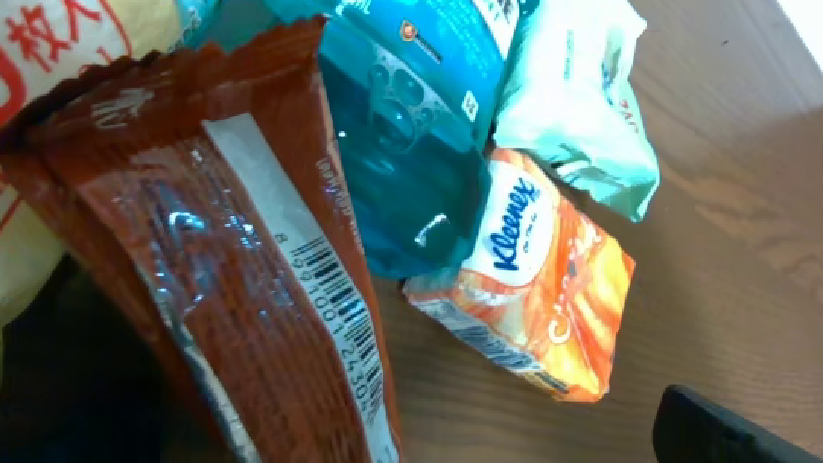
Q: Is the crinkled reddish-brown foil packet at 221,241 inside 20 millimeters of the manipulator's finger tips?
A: Nope.
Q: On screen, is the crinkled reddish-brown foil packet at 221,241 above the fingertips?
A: Yep.
